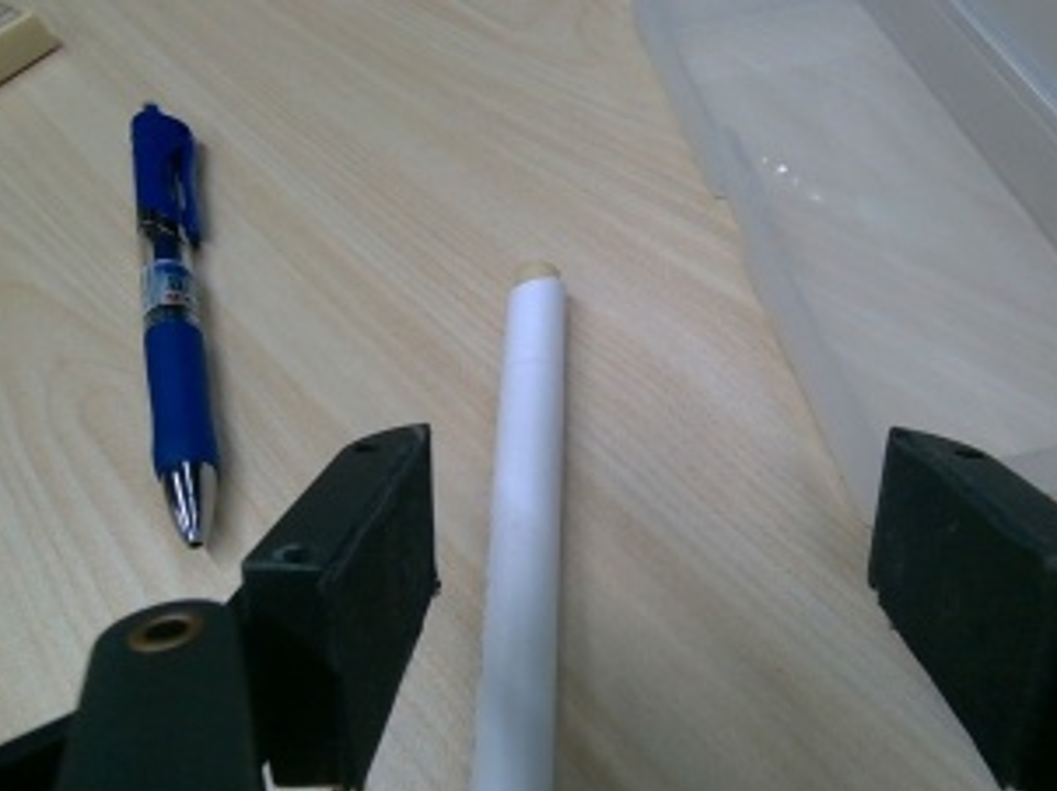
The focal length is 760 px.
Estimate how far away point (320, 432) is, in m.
0.160
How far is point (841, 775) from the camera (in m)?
0.116
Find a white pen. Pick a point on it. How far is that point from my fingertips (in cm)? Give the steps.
Where the fingertips would meet: pixel (640, 464), depth ≈ 11.2 cm
White pen: pixel (519, 526), depth ≈ 13.3 cm
Ahead = object depth - fingertip depth = 13.3 - 11.2 = 2.1 cm
Right of the fingertips ≈ -1.9 cm
Down from the fingertips ≈ 1.2 cm
Straight-line distance = √(ahead² + right² + down²) = √(2.1² + (-1.9)² + 1.2²) = 3.1 cm
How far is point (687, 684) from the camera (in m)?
0.125
